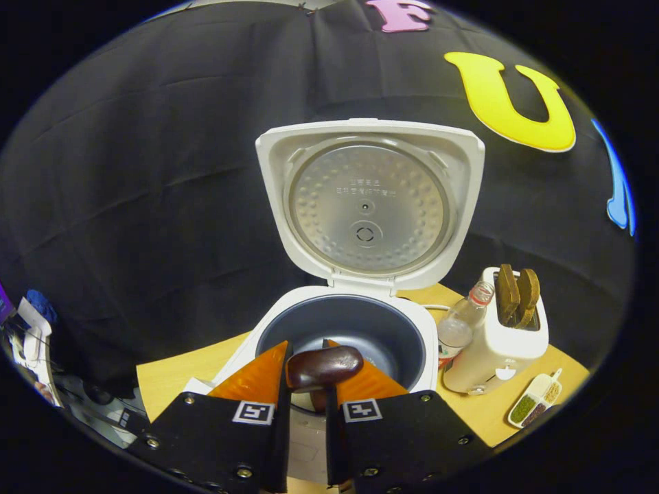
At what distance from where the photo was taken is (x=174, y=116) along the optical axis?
0.392 meters

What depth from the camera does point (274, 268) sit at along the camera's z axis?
86.0 centimetres

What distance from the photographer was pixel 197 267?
654 mm

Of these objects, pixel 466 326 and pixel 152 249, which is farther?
pixel 152 249

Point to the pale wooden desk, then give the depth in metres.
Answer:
[183, 376], 0.298 metres

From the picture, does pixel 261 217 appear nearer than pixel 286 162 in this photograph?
No

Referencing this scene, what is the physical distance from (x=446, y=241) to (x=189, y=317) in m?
0.880

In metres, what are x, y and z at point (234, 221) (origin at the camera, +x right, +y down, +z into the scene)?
(-0.311, -0.096, 0.675)

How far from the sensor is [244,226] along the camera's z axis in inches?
27.67

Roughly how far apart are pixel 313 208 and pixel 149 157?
56.9 centimetres

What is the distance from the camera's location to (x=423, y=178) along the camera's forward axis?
0.190 m

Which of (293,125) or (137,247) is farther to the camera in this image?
(137,247)

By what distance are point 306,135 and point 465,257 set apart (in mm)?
508

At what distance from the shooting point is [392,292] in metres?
0.290

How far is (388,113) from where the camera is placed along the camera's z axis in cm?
44.7

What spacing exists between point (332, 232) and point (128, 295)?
0.749 metres

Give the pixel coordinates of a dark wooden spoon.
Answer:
(323,368)

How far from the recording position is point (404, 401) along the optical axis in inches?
2.62

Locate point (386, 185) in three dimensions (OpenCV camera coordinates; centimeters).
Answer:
(5.8, -6.8, 20.6)
